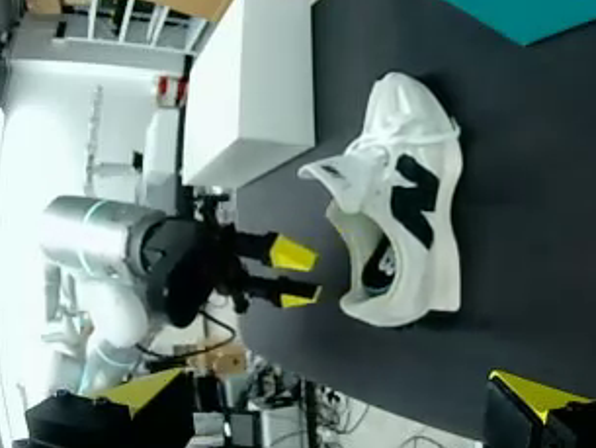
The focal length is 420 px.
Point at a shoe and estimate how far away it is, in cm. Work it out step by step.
Position in the image: (391, 182)
Edge pixels: (330, 221), (457, 181)
Span in the image = sqrt((457 - 330)**2 + (221 - 181)**2) = 133 px
Physical span ~ 14.3 cm
Depth = focal length * physical span / span in the image = 420 * 14.3 / 133 = 45.2 cm
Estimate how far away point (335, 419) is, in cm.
196.2
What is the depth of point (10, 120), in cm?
353.6
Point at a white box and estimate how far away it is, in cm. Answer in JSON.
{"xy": [249, 98], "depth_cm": 62.4}
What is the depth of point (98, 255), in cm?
41.3
